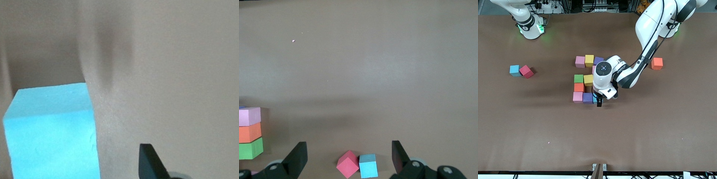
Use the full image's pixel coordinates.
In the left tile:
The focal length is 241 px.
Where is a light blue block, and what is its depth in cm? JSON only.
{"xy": [51, 139], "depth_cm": 14.3}
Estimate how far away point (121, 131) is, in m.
0.222
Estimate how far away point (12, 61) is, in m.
0.199
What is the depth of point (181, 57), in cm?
21.0
